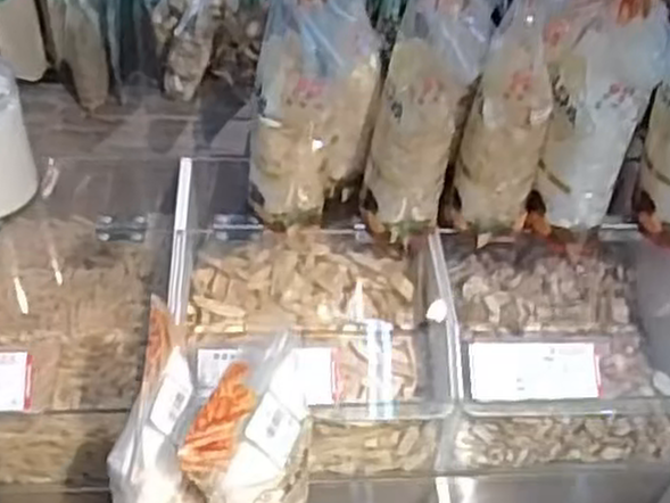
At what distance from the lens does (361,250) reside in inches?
28.84

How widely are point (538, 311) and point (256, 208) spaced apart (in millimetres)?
256

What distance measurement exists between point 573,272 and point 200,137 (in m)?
0.35

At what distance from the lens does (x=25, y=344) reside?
709 millimetres

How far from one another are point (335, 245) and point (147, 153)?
0.588 feet

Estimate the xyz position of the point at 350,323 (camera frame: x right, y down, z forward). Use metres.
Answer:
(0.012, 0.056, 0.683)

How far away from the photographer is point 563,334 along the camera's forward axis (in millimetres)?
728

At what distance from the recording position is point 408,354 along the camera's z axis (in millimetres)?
684

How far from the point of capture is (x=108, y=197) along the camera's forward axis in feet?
2.82

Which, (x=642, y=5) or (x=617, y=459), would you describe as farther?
(x=617, y=459)

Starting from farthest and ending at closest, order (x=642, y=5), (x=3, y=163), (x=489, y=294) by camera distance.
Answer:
(x=489, y=294)
(x=3, y=163)
(x=642, y=5)

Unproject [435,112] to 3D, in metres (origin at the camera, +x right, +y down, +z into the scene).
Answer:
(0.067, -0.094, 0.596)

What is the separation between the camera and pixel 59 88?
0.81 m

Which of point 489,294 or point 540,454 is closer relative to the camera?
point 540,454

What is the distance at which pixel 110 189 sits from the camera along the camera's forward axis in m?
0.86

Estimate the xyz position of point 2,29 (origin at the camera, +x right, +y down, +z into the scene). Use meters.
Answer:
(-0.279, -0.187, 0.757)

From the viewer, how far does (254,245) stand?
741 mm

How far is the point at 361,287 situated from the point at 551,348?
0.527 feet

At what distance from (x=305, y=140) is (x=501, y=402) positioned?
0.23 meters

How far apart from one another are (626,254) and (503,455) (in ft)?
0.76

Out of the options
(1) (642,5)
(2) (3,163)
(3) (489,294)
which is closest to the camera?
(1) (642,5)

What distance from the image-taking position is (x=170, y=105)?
80.1 centimetres

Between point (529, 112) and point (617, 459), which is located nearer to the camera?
point (529, 112)
